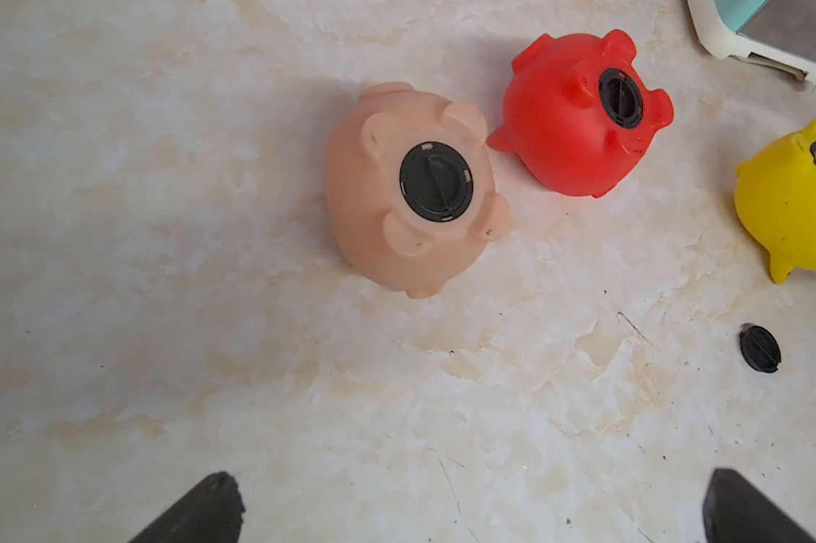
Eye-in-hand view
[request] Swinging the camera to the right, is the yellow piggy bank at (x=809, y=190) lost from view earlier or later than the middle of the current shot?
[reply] Later
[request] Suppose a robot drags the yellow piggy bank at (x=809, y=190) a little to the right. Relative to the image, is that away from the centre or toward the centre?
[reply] Away from the centre
